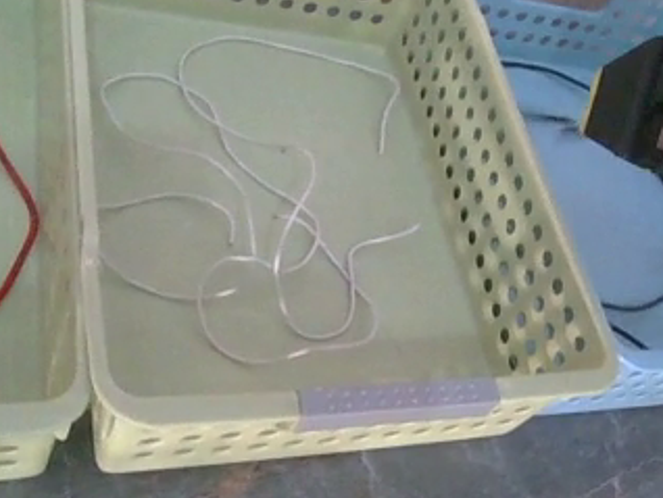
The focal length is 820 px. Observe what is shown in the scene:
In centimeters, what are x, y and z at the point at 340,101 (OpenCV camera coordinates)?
(0.6, -8.7, 48.8)

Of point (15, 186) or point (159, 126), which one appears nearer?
point (15, 186)

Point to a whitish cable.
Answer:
[251, 215]

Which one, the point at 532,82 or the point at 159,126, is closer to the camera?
the point at 159,126

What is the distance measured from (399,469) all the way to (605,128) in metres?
0.188

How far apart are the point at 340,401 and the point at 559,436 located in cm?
17.6

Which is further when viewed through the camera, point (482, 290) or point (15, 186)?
point (482, 290)

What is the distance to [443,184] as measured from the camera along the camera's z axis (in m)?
0.460

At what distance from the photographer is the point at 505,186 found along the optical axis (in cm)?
40.7

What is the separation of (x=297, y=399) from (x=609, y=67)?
23.0 cm

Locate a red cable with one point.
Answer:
[32,234]

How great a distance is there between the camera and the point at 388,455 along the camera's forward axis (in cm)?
37.2

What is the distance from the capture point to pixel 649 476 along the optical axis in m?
0.413

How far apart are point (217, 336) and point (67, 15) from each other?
147 millimetres

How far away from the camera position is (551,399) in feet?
1.030

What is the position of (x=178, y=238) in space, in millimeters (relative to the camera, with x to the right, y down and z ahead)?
(-71, -5, 394)

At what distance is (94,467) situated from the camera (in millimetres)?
329

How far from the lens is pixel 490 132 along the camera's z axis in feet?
1.380

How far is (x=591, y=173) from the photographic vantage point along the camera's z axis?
0.533 metres
